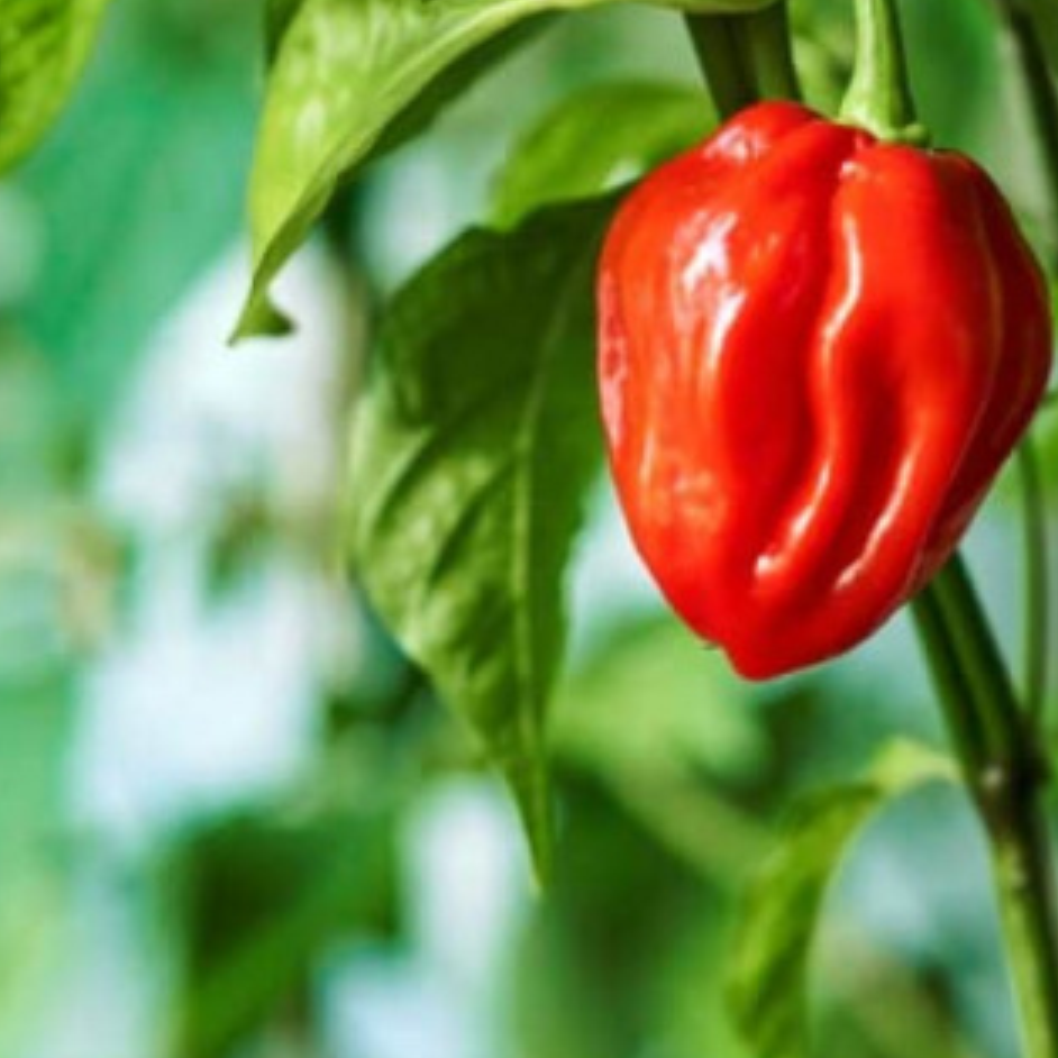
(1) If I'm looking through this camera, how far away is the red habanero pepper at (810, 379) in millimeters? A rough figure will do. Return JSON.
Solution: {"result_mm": 389}
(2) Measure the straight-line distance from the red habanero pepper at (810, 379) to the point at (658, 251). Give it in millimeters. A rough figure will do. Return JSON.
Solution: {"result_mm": 18}
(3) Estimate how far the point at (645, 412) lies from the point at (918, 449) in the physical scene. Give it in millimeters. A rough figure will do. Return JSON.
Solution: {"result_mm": 28}
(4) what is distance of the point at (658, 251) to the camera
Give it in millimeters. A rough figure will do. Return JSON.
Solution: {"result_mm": 392}
